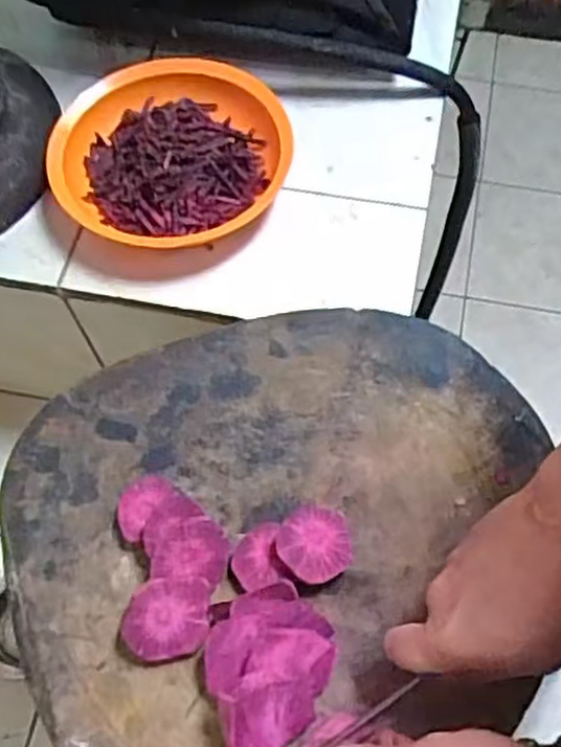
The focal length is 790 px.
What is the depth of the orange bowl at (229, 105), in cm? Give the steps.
Edge pixels: (45, 154), (293, 153)
True size ≈ 21.9 cm
Size in pixels = √((293 - 45)² + (154 - 153)²) = 248 px
Distance from the camera = focal length × true size / size in pixels = 790 × 21.9 / 248 = 69.8 cm
